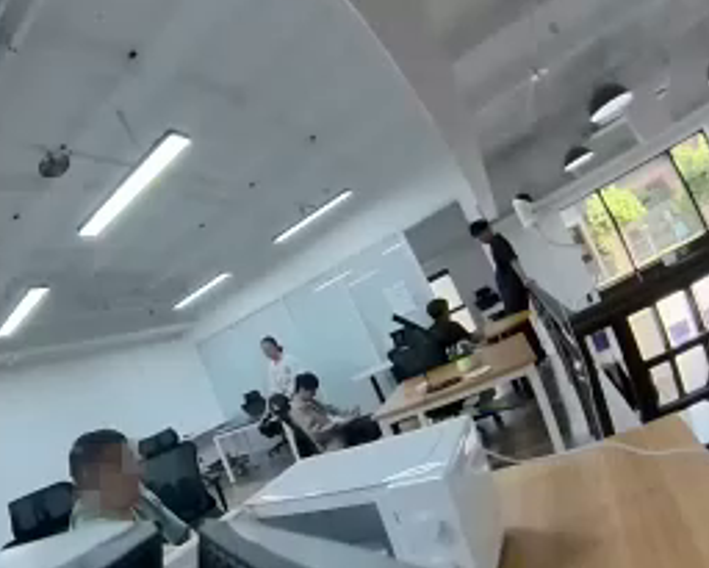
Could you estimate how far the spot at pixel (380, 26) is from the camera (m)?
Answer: 1.427
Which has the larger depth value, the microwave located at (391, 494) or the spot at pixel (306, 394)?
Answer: spot at pixel (306, 394)
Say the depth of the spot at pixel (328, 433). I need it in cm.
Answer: 335.0
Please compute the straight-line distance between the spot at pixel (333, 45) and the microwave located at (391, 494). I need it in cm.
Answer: 403.9
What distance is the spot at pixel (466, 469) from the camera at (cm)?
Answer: 71.4
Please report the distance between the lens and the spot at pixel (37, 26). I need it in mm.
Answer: 1806
